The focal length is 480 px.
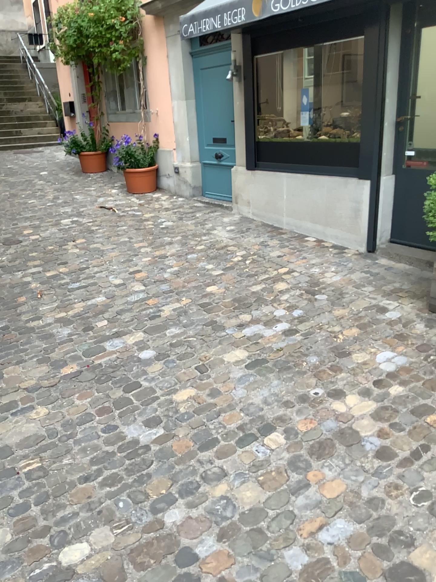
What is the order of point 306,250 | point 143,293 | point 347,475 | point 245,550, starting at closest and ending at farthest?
1. point 245,550
2. point 347,475
3. point 143,293
4. point 306,250

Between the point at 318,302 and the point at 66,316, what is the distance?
1835 mm

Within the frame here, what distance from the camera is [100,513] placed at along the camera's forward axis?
188 centimetres

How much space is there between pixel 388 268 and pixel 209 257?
1.59 metres

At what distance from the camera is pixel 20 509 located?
1.92 meters

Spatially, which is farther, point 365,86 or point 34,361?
point 365,86

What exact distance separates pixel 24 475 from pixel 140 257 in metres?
2.70

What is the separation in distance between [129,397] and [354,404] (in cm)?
117

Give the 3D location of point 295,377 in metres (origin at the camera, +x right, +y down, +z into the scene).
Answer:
(0.43, 0.51, 2.68)

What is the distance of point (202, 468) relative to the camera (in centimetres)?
208

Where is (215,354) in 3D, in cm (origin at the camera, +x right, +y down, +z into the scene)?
(-1, 43, 293)

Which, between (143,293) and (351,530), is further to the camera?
(143,293)

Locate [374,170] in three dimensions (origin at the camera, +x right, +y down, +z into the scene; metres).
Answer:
(1.36, -0.99, 4.17)

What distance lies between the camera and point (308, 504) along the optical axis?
1881mm

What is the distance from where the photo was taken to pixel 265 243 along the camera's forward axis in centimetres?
483

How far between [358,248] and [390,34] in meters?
1.76

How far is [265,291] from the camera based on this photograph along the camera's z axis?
374cm

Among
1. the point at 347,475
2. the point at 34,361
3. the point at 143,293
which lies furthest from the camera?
the point at 143,293

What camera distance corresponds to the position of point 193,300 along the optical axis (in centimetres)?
365

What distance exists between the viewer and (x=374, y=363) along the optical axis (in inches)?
109

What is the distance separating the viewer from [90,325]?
336cm

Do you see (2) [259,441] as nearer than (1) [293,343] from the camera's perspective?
Yes

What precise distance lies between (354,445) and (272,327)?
1.15 m
